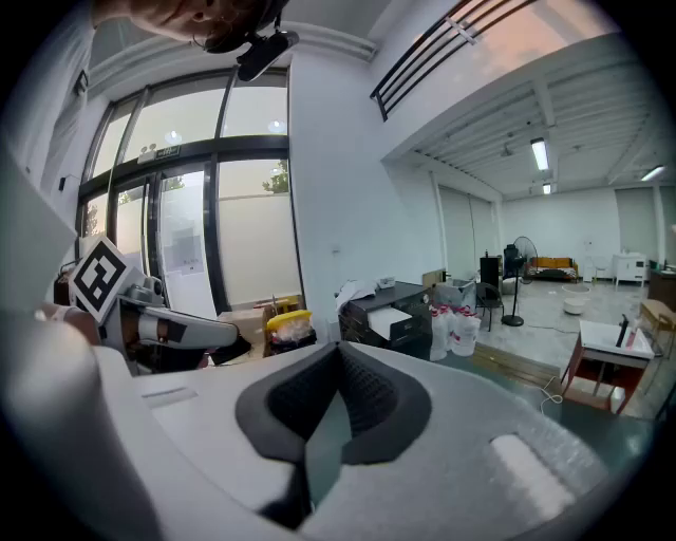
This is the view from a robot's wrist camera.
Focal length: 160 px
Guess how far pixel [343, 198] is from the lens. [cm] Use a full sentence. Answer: From the viewpoint of this photo, pixel [343, 198] is 172.2 cm away.
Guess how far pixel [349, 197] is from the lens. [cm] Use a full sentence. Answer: From the viewpoint of this photo, pixel [349, 197] is 174.5 cm away.
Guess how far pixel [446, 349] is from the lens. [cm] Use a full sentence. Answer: From the viewpoint of this photo, pixel [446, 349] is 136.4 cm away.
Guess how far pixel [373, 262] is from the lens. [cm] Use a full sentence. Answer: From the viewpoint of this photo, pixel [373, 262] is 187.5 cm away.
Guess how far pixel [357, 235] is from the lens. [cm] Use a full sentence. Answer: From the viewpoint of this photo, pixel [357, 235] is 179.1 cm away.
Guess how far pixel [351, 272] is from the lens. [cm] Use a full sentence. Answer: From the viewpoint of this photo, pixel [351, 272] is 177.4 cm away.
